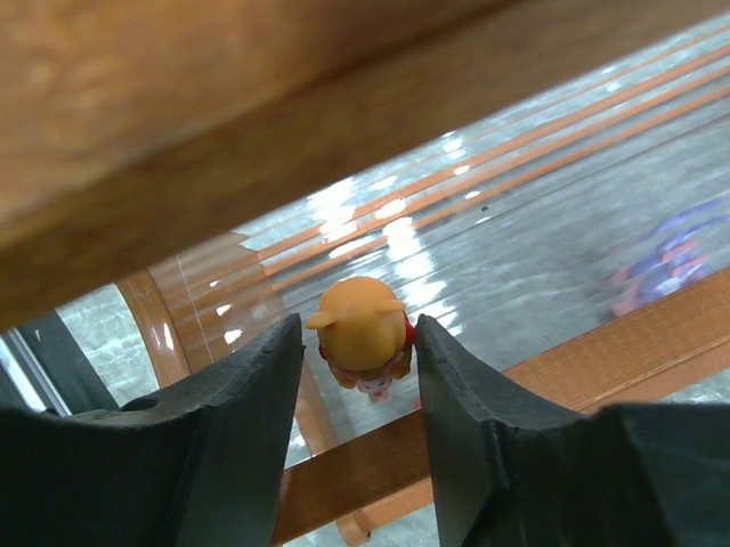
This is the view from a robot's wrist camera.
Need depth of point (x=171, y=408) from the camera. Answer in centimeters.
It's roughly 7.3 cm from the lens.

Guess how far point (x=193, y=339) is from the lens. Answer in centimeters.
It's about 14.8 cm away.

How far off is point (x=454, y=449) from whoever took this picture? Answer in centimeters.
It's 8.2 cm away.

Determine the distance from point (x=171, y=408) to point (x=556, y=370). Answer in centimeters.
~11.5 cm

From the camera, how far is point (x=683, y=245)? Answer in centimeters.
Point (x=683, y=245) sits about 23.3 cm away.

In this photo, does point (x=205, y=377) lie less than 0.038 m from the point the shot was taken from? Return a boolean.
False

